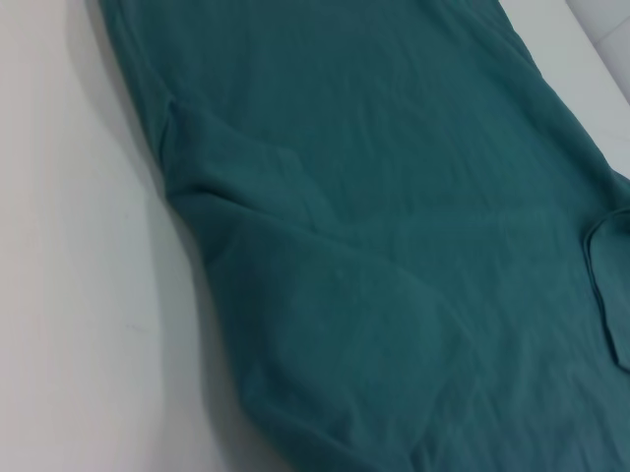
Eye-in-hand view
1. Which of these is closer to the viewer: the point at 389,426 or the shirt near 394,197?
point at 389,426
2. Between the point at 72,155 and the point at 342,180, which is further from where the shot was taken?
point at 342,180
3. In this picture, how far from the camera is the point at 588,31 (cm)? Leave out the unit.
91.9
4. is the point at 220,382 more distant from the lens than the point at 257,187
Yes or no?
No
